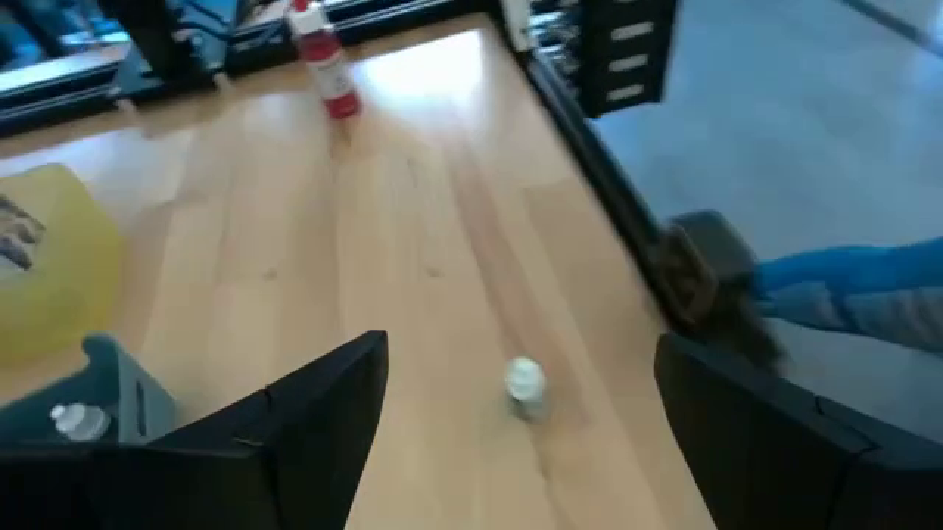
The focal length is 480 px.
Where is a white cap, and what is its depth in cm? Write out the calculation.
Pixel: (525, 380)
Opposite edges: (525, 358), (525, 401)
Size in the image = 401 - 358 = 43 px
Physical size: about 2.1 cm
Depth = focal length * physical size / size in the image = 480 * 2.1 / 43 = 23.4 cm
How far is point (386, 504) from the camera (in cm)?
24.0
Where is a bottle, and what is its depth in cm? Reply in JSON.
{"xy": [313, 30], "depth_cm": 39.0}
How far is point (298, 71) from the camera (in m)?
0.52
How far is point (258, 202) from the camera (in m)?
0.40
